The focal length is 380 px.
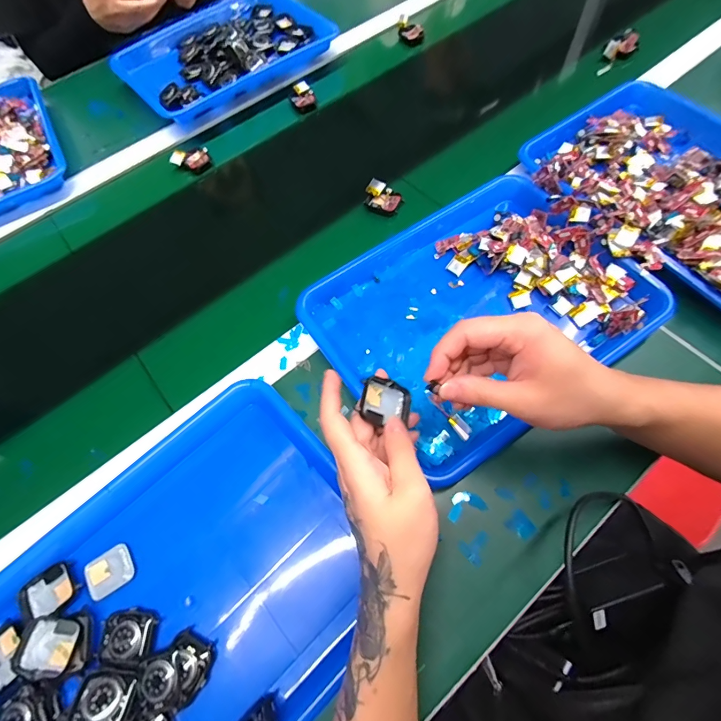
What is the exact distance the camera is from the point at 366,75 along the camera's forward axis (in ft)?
2.25

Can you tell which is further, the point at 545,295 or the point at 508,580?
the point at 545,295

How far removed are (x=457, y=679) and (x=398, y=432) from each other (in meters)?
0.20

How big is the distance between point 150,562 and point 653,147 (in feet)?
2.42

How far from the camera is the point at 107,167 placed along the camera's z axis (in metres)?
0.56

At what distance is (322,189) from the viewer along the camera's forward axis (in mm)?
1643

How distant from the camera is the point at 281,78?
621 mm

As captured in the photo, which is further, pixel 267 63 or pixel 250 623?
pixel 267 63

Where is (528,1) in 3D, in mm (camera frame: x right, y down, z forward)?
(434, -926, 987)

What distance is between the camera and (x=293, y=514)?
1.157 ft

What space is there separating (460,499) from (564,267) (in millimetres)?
276

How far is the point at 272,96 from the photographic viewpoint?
23.97 inches

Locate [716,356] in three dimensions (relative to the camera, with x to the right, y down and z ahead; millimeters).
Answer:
(383, -4, 411)

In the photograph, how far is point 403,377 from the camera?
392 millimetres

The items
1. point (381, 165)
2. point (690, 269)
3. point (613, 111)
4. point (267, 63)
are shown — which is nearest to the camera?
point (690, 269)

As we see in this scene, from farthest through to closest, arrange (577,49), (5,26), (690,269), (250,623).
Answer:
(577,49) > (5,26) > (690,269) > (250,623)

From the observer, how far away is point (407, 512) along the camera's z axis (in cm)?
24.4

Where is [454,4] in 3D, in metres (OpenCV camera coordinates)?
(0.254, -0.966, 1.036)

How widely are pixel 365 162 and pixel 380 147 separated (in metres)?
0.09

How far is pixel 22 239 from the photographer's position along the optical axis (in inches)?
20.67

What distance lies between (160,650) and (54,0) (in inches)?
40.91

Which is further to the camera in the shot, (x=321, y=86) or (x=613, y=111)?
(x=321, y=86)

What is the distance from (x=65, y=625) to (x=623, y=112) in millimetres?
845
